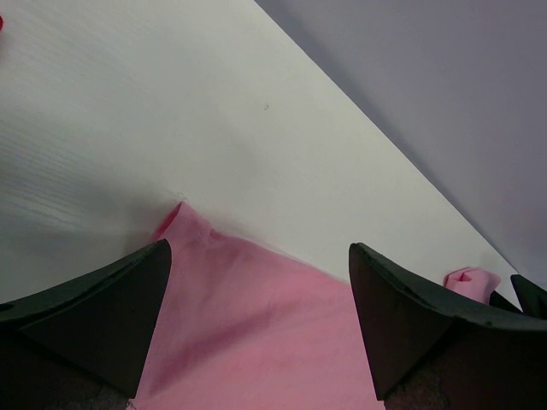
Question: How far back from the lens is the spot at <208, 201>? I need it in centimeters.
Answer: Roughly 19.4 cm.

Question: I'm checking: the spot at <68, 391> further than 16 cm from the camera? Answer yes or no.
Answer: No.

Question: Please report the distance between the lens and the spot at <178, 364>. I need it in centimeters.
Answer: Roughly 18.6 cm.

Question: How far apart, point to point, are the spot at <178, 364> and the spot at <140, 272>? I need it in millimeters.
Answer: Roughly 95 mm.

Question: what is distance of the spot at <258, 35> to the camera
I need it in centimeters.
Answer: Roughly 21.0 cm.

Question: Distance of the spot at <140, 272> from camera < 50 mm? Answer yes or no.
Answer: No.

